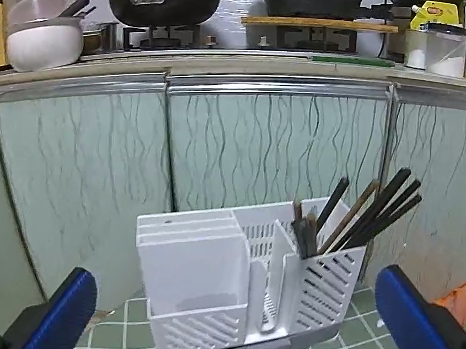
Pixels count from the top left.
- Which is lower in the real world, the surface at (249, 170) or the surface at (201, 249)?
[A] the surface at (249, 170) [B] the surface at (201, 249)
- A
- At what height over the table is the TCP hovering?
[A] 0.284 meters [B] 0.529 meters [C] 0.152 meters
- A
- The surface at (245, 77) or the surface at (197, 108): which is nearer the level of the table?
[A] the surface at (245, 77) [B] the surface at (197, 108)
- B
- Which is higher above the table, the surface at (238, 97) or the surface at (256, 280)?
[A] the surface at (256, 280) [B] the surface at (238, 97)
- B
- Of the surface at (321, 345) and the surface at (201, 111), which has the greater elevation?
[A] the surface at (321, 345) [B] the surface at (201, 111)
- B
